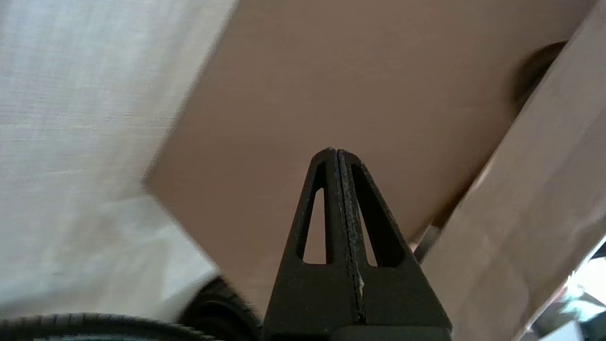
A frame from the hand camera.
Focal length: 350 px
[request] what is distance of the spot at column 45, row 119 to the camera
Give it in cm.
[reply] 14.4 cm
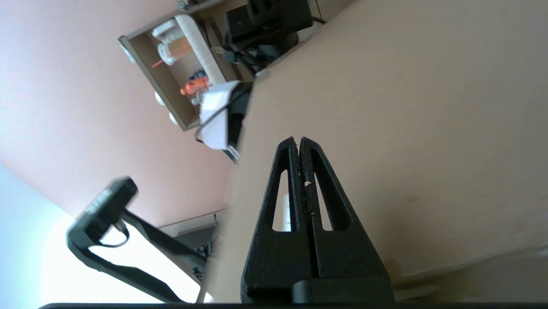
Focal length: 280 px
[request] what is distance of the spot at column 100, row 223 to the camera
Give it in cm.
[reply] 31.6 cm
